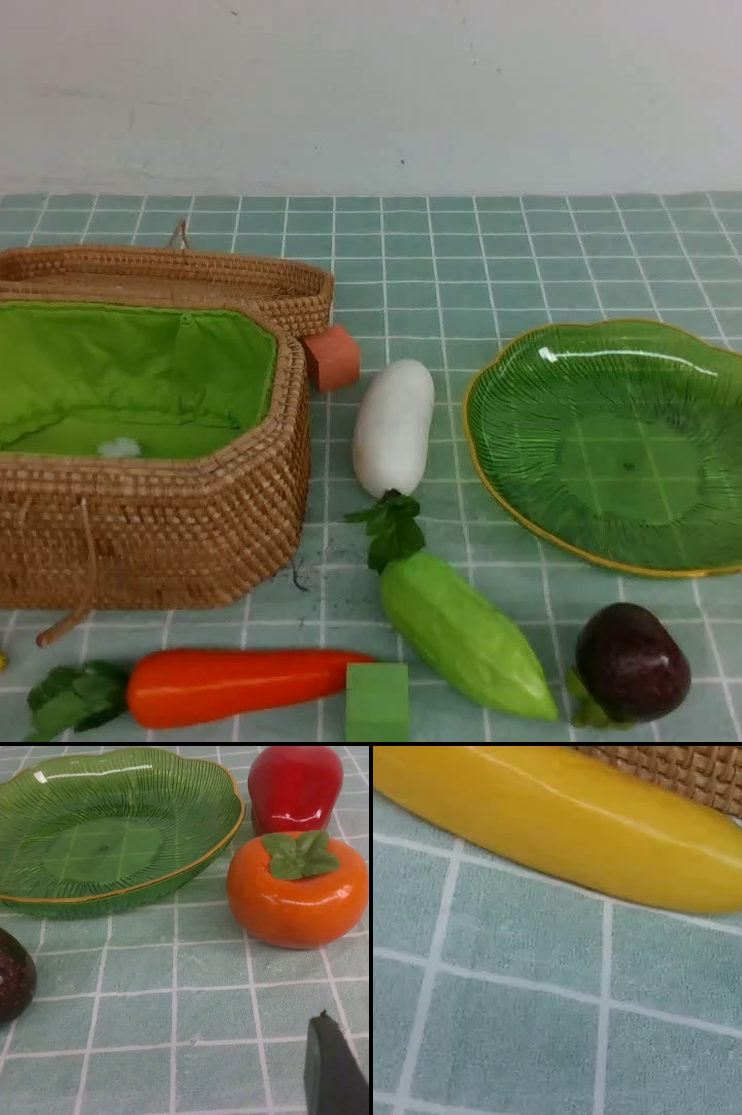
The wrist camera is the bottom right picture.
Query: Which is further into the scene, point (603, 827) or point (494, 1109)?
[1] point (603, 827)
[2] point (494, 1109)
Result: 1
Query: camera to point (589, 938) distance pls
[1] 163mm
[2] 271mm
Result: 2
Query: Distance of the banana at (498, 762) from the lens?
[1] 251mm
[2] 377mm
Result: 1
